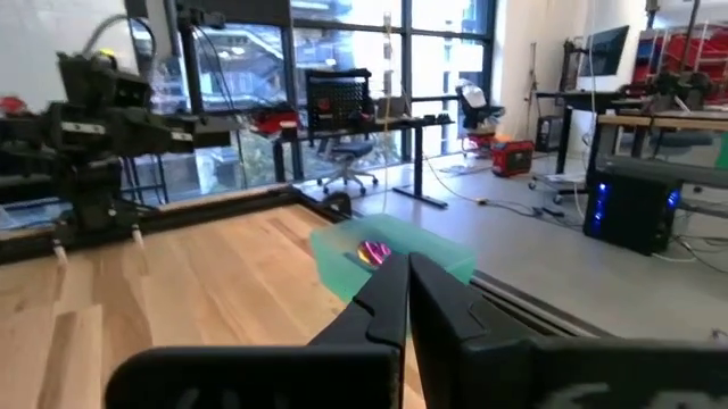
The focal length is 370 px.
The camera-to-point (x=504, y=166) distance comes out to 4.28 meters.
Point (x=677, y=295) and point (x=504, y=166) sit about 2.51 meters from each other.
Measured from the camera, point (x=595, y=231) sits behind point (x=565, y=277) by 0.55 meters.
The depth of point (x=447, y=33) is 4.37 meters.
